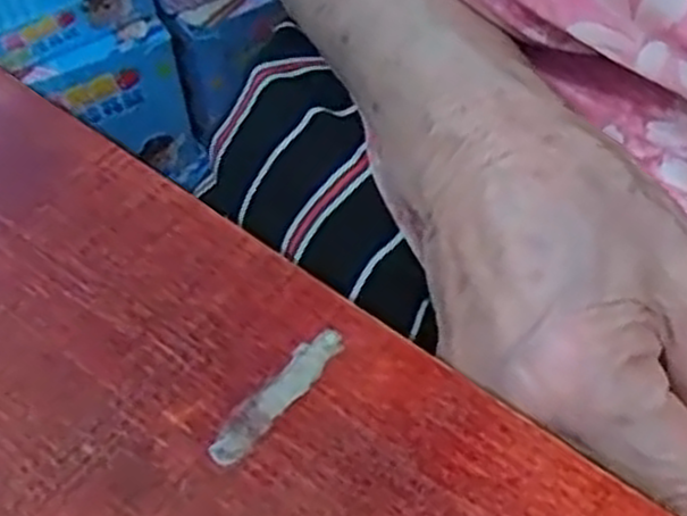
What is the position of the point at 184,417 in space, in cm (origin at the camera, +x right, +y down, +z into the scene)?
(-2.2, 2.2, 12.3)

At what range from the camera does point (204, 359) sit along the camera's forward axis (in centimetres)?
12.9

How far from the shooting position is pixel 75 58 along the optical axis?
60.2cm

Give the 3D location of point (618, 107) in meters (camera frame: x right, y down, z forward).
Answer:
(0.077, -0.042, 0.239)

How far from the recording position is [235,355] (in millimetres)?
129

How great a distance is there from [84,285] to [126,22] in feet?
1.681

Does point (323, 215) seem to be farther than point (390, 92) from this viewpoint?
Yes

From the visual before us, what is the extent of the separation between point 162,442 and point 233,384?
0.012m

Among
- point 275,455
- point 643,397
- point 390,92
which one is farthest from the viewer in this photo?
point 390,92

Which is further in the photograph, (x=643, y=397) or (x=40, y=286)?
(x=643, y=397)

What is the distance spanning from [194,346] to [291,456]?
2.3cm

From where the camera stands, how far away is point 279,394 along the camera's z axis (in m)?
0.125

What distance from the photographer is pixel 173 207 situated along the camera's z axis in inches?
5.74

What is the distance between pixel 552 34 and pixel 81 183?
0.132 meters

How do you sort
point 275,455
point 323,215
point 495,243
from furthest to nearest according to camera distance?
1. point 323,215
2. point 495,243
3. point 275,455

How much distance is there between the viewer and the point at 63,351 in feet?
0.427

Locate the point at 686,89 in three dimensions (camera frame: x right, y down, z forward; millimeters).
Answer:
(85, -42, 210)

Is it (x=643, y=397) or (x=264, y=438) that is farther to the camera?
(x=643, y=397)

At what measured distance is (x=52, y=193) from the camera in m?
0.148

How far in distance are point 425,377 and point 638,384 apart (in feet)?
0.226

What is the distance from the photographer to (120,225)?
0.143 metres

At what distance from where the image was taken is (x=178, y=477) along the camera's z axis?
119 millimetres

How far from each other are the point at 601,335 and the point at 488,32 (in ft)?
0.303
